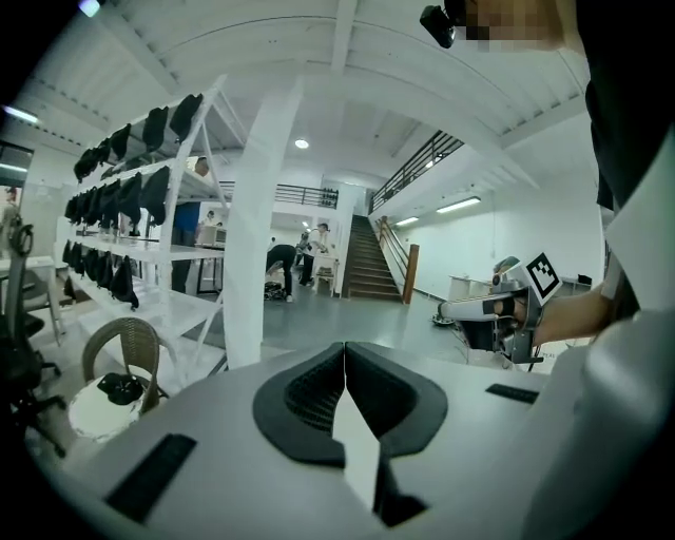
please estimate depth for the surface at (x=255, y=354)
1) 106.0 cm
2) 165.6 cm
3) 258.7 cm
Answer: 1
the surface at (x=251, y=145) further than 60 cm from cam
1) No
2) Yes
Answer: 2
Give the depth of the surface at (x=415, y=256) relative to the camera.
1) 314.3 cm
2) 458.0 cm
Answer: 1
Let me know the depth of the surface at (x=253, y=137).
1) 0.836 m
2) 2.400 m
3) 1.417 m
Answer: 1
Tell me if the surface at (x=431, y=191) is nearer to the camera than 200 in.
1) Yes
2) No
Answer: 1
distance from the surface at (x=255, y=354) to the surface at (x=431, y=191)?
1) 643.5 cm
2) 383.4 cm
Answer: 2
